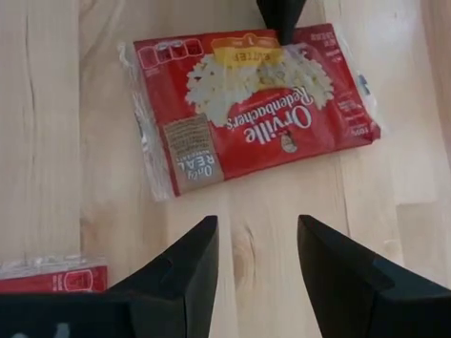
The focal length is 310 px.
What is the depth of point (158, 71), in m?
0.200
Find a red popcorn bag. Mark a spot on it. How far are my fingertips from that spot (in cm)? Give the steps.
Where the fingertips would meet: pixel (262, 226), depth ≈ 10.9 cm
Red popcorn bag: pixel (252, 104), depth ≈ 20.9 cm
Ahead = object depth − fingertip depth = 20.9 − 10.9 = 10.0 cm
Right of the fingertips ≈ 0.3 cm
Down from the fingertips ≈ -6.6 cm
Distance = √(ahead² + right² + down²) = √(10.0² + 0.3² + (-6.6)²) = 12.0 cm
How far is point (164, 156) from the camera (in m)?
0.200
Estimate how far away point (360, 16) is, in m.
0.269
